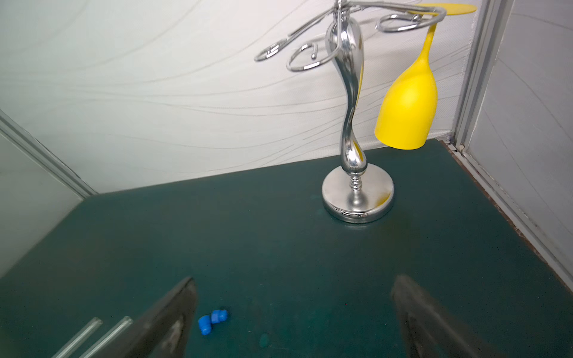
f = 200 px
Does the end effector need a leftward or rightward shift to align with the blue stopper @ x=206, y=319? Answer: Left
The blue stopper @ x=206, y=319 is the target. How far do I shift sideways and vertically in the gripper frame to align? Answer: Left: 5.4 in, down: 9.3 in
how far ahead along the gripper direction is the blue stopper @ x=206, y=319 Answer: 4.7 in
